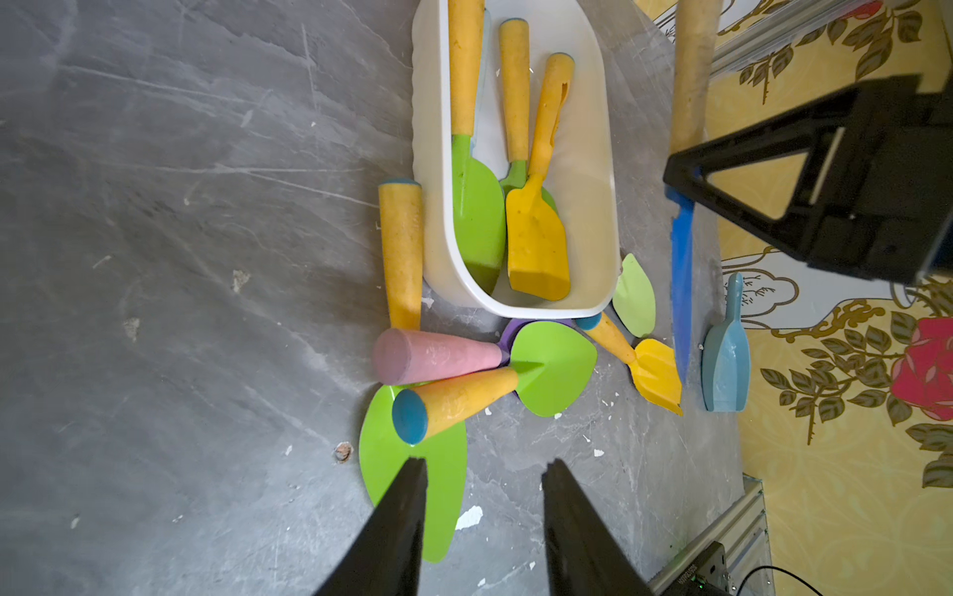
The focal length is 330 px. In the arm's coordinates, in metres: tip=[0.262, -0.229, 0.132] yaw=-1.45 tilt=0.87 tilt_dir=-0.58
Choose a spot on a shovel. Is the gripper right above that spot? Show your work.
Shovel: at (537, 267)
Spot straight below the gripper: (347, 411)
Gap right in the picture ≈ 0.141 m
Gap up in the picture ≈ 0.094 m
Picture right, in the arm's axes = (cos(yaw), sin(yaw)) = (cos(-1.45), sin(-1.45)) = (0.121, -0.993)
Picture up, in the arm's axes = (-sin(yaw), cos(yaw)) = (0.993, 0.121)
Move = gap right × picture right + gap up × picture up = 0.141 × (0.121, -0.993) + 0.094 × (0.993, 0.121) = (0.110, -0.129) m
New position = tip + move = (0.262, -0.229) + (0.110, -0.129) = (0.372, -0.358) m
Length of the move = √(0.110² + (-0.129)²) = 0.170 m
Lined up (within 0.02 m)? 0.170 ≥ 0.02, so no
